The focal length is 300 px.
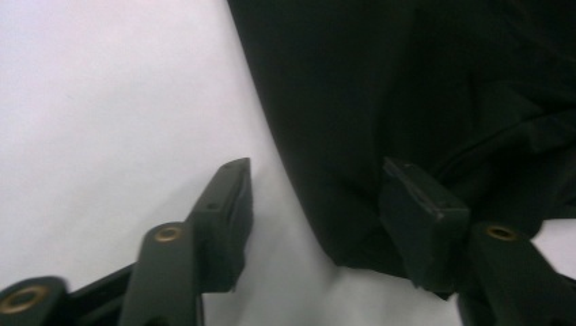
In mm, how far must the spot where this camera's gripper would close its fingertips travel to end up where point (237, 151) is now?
34

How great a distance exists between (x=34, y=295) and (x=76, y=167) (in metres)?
0.07

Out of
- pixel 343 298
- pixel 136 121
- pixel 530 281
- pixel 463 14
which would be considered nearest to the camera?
pixel 530 281

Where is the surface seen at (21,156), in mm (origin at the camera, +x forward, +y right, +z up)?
(110, -100, 2)

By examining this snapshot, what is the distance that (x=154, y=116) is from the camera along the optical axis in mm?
125

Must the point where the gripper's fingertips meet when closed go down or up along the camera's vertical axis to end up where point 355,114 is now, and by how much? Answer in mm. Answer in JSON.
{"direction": "up", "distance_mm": 26}

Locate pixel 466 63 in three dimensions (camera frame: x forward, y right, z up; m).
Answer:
(0.150, 0.091, 0.051)

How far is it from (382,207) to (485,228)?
0.03 m

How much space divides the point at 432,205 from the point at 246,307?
0.221 feet

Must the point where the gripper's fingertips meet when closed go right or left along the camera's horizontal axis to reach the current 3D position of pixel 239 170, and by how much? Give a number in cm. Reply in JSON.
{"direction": "left", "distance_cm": 2.5}

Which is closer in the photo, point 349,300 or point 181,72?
point 349,300

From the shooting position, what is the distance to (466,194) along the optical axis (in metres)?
0.11

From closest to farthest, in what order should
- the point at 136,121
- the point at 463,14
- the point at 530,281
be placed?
1. the point at 530,281
2. the point at 136,121
3. the point at 463,14

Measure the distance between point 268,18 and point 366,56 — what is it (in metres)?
0.05

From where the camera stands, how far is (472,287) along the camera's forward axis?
63mm

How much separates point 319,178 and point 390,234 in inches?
1.12

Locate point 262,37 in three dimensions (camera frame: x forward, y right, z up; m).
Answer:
(0.134, -0.012, 0.057)

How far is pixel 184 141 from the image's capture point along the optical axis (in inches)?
4.77

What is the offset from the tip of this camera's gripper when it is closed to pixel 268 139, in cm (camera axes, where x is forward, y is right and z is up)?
(0.2, -1.7, 1.7)

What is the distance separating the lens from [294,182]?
4.12 inches

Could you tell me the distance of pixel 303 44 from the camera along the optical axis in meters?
0.13

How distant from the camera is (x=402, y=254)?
8.1 centimetres

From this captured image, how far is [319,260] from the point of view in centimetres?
10.4

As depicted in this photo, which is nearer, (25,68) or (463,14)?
(25,68)

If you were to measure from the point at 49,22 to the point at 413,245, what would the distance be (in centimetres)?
18.1

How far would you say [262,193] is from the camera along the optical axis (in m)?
0.12

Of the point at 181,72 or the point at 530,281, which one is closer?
the point at 530,281
